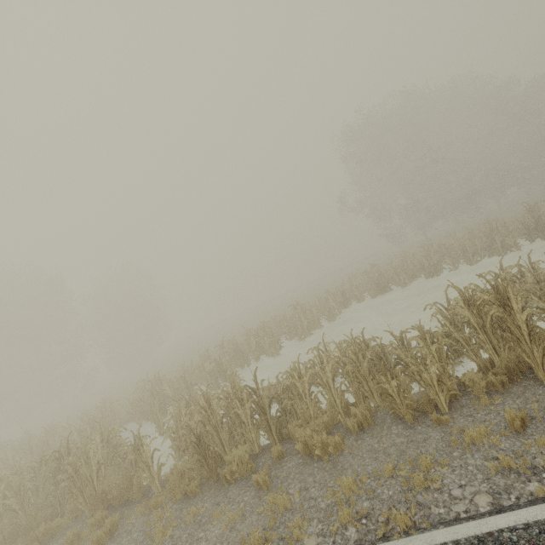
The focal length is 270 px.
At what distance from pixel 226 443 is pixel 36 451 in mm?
12433

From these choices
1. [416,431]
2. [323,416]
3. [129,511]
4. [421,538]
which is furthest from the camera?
[129,511]

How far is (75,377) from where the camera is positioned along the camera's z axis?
31.9 m

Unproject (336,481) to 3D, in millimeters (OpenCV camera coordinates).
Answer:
(1111, 3611, 4707)

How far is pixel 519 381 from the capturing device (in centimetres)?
506

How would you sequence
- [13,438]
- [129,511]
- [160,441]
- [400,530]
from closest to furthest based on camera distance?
[400,530] < [129,511] < [160,441] < [13,438]

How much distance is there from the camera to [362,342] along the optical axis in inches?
316

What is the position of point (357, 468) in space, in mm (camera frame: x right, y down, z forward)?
(1488, 3447, 4785)

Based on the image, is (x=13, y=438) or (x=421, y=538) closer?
(x=421, y=538)

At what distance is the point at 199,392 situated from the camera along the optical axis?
15523mm

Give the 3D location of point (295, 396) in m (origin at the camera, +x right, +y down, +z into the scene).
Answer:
(0.60, 3.30, 7.25)

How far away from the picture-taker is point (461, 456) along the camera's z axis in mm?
4137

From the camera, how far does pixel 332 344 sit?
48.5 feet

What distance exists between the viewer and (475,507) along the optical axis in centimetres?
334

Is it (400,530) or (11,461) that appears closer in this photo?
(400,530)

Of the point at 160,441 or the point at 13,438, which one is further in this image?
the point at 13,438

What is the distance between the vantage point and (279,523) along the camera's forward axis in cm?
442

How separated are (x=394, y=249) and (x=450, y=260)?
30.8m
